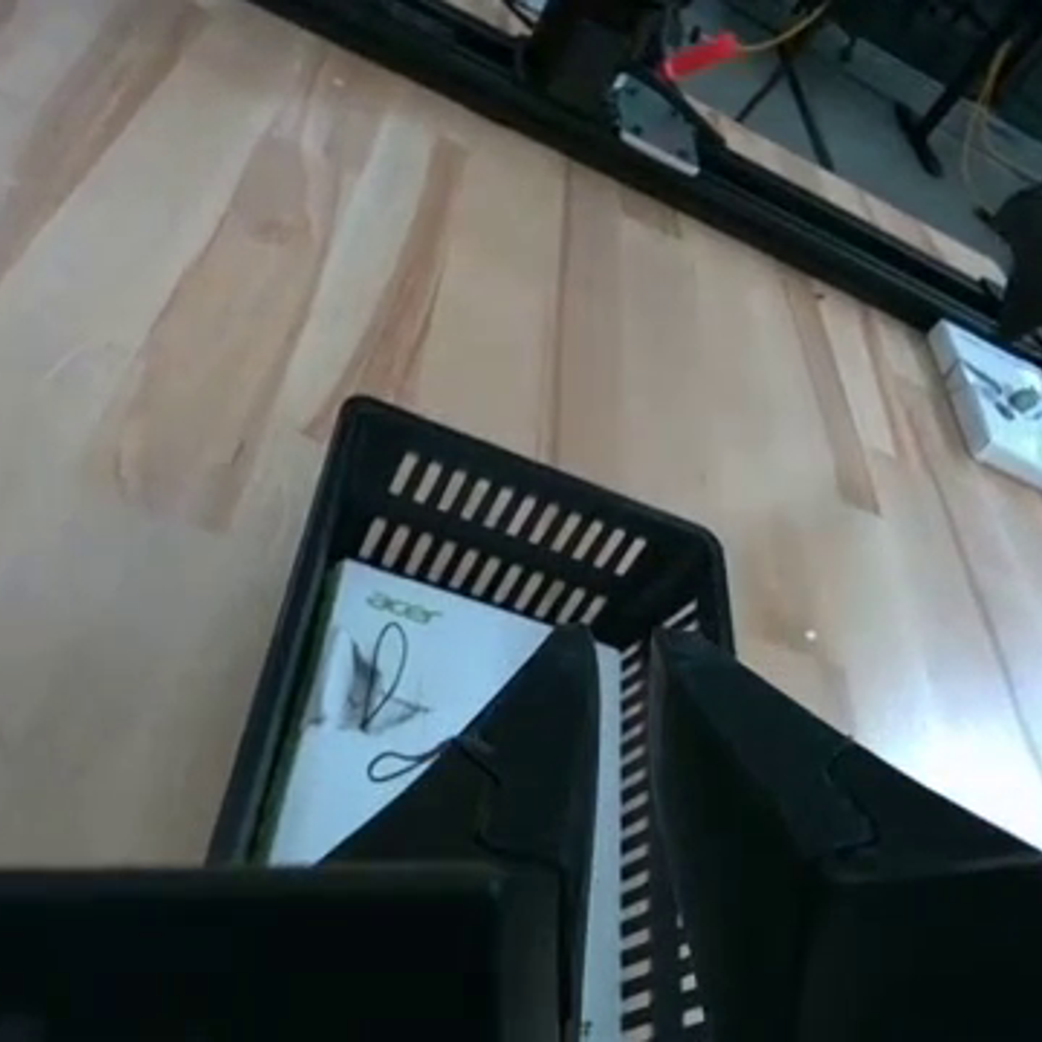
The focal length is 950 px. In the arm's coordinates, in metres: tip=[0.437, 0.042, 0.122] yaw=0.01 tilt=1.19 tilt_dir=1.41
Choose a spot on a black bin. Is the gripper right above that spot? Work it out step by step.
Black bin: pixel (450, 510)
Spot straight below the gripper: (343, 1024)
Offset right in the image ~ 0.000 m
Offset up in the image ~ 0.119 m
Image right, in the arm's axes = (cos(yaw), sin(yaw)) = (cos(0.01), sin(0.01)) = (1.000, 0.010)
Image up, in the arm's axes = (-sin(yaw), cos(yaw)) = (-0.010, 1.000)
Move = offset right * image right + offset up * image up = 0.000 * (1.000, 0.010) + 0.119 * (-0.010, 1.000) = (-0.001, 0.119) m
Goal = tip + move = (0.437, 0.042) + (-0.001, 0.119) = (0.436, 0.161) m
Distance to move = sqrt((-0.001)**2 + 0.119**2) = 0.119 m
Lined up (within 0.02 m)? 0.119 >= 0.02, so no
